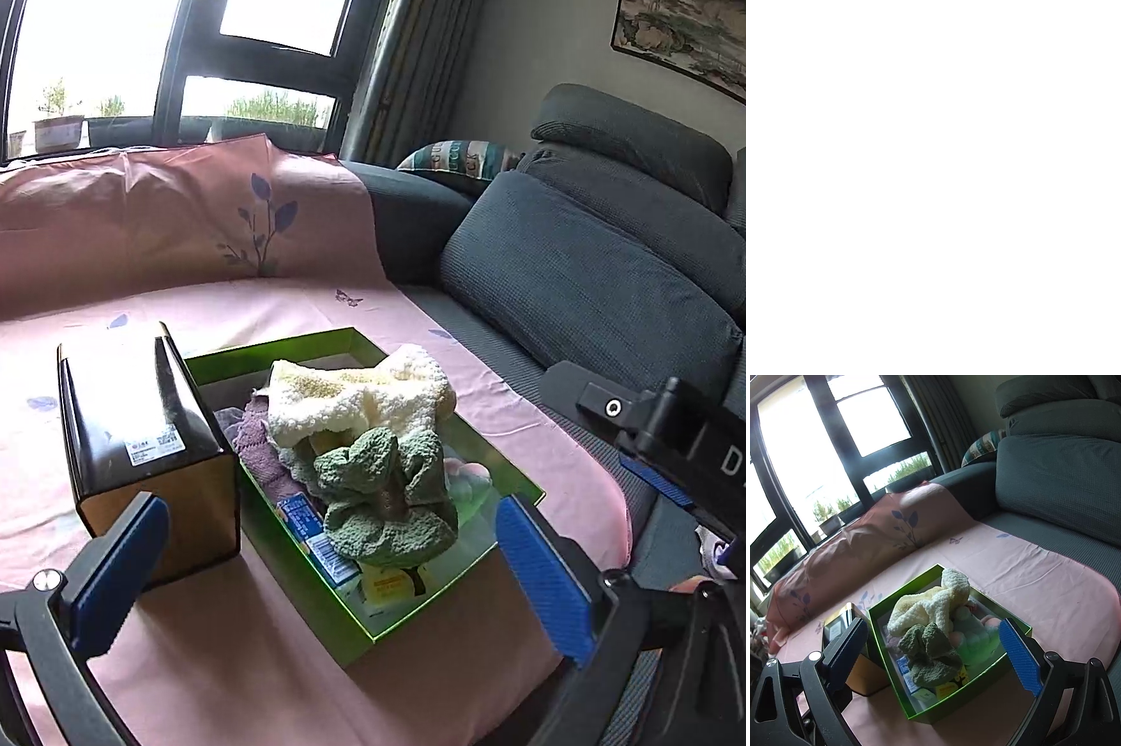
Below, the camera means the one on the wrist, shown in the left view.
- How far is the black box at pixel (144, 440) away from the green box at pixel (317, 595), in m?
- About 0.13 m.
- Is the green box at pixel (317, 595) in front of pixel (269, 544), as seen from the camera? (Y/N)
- Y
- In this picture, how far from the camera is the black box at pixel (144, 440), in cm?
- The depth is 17 cm.
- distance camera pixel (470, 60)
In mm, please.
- Approximately 1095 mm.
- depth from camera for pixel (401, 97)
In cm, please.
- Roughly 107 cm.
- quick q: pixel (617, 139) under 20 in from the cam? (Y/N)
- N
